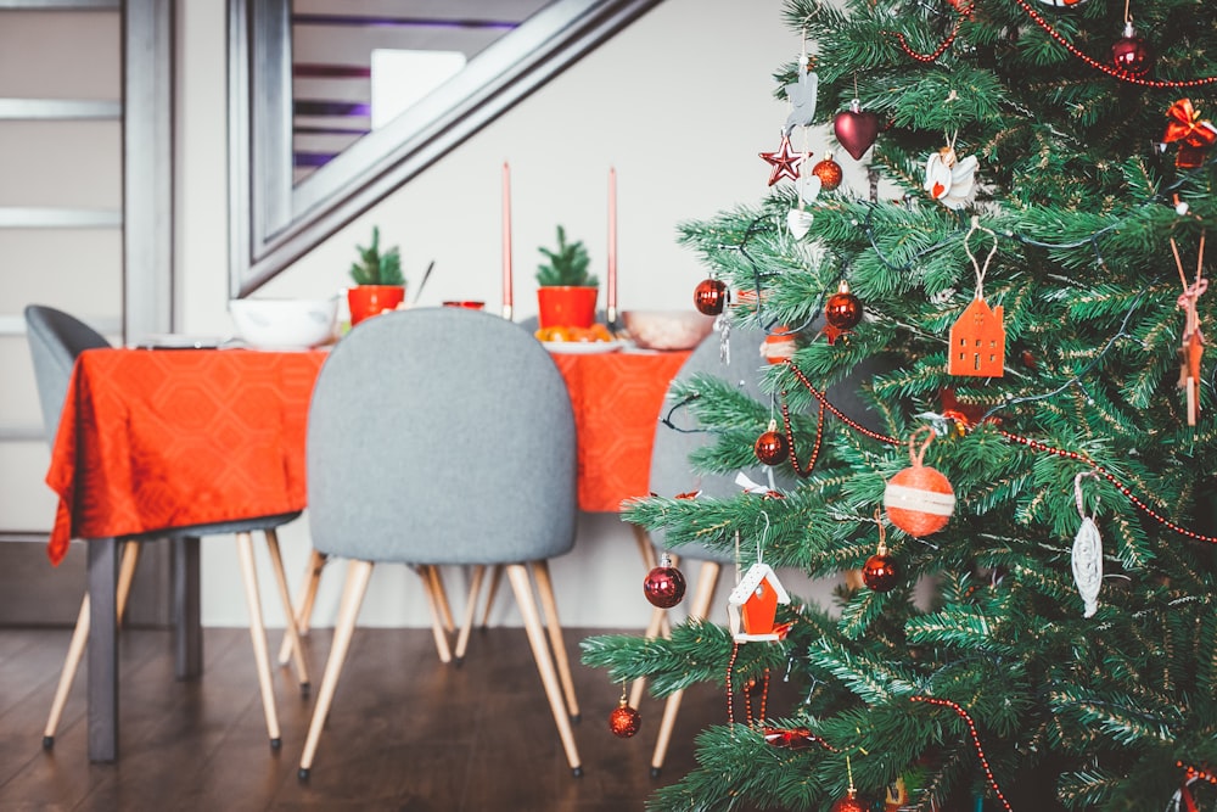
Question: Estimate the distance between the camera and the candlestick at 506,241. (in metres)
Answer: 3.44

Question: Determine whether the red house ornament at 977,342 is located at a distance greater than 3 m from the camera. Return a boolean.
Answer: False

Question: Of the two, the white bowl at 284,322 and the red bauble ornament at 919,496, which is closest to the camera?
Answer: red bauble ornament

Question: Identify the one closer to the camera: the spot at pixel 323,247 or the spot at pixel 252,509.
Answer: spot at pixel 252,509

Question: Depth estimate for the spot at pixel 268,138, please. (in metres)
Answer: 4.14

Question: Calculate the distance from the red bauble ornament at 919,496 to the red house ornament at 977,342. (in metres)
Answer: 0.21

